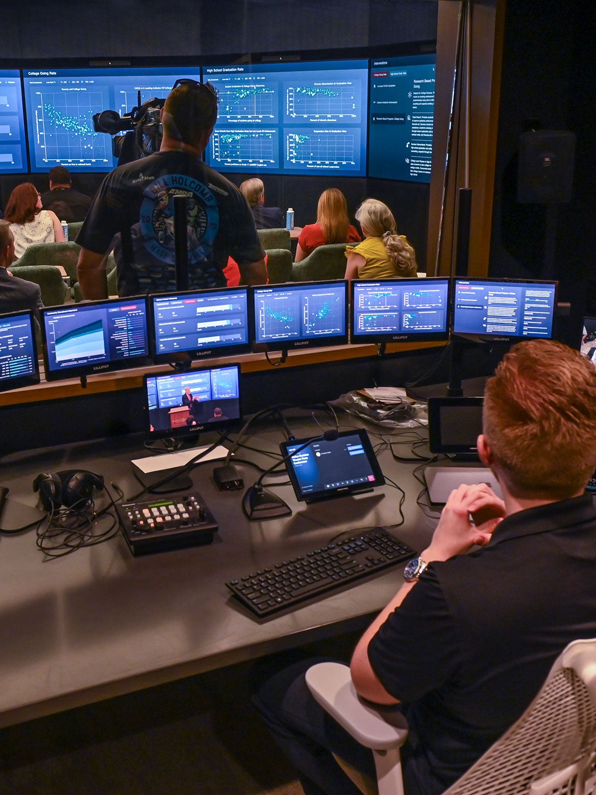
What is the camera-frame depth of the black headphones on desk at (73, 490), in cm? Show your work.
Opposite edges: (34, 490), (103, 477)
Real span across the view: about 20.6 cm
Span in pixels = sqrt((103 - 34)^2 + (490 - 477)^2) = 70 px
Focal length: about 820 px
Distance from the camera = focal length * real span / span in pixels = 820 * 20.6 / 70 = 241.3 cm
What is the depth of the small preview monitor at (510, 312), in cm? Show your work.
Opposite edges: (452, 308), (554, 310)
Real span across the view: about 37.9 cm
Span in pixels = sqrt((554 - 452)^2 + (310 - 308)^2) = 102 px
Distance from the camera = focal length * real span / span in pixels = 820 * 37.9 / 102 = 304.7 cm
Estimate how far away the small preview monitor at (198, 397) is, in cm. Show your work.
Opposite edges: (146, 407), (239, 395)
Real span across the view: about 30.8 cm
Span in pixels = sqrt((239 - 146)^2 + (407 - 395)^2) = 94 px
Distance from the camera = focal length * real span / span in pixels = 820 * 30.8 / 94 = 268.7 cm
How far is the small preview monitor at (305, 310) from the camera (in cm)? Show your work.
Opposite edges: (252, 314), (347, 314)
Real span across the view: about 34.7 cm
Span in pixels = 347 - 252 = 95 px
Distance from the camera = focal length * real span / span in pixels = 820 * 34.7 / 95 = 299.5 cm
